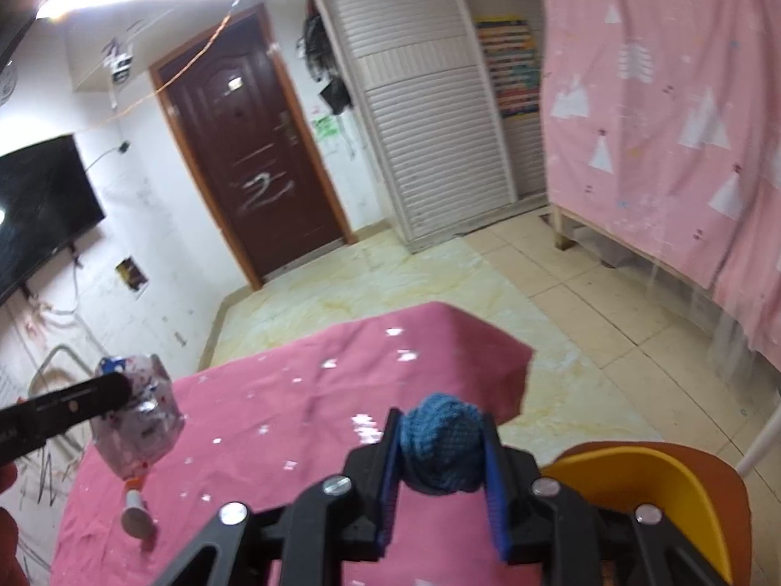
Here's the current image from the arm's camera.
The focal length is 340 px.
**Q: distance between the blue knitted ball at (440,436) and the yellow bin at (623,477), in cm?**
Roughly 27.5 centimeters.

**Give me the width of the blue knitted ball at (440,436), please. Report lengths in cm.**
Roughly 2.5 centimeters.

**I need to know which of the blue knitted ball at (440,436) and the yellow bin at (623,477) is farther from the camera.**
The yellow bin.

